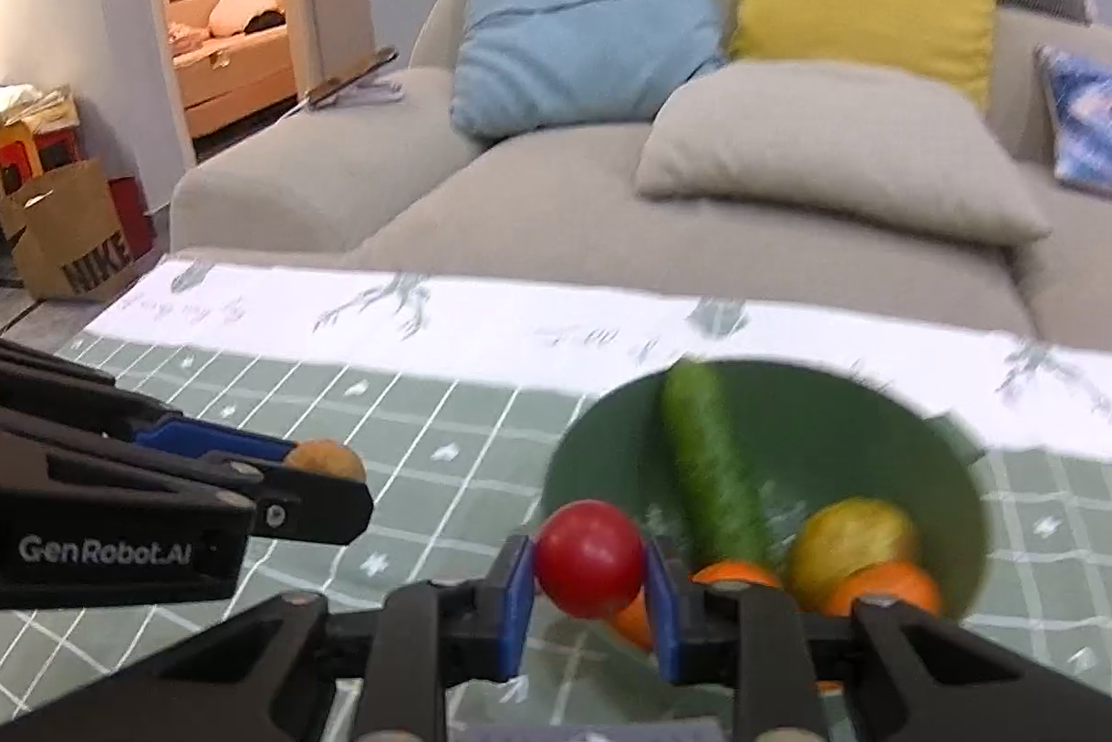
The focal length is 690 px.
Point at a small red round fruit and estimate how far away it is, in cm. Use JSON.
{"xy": [587, 559], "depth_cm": 13.3}
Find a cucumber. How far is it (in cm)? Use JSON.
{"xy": [711, 470], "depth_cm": 30.9}
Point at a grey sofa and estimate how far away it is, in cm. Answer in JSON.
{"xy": [601, 205], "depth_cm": 71.9}
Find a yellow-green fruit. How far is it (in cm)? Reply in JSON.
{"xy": [850, 543], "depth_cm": 27.7}
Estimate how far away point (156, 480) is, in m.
0.099
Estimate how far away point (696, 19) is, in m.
0.945
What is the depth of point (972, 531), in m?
0.257
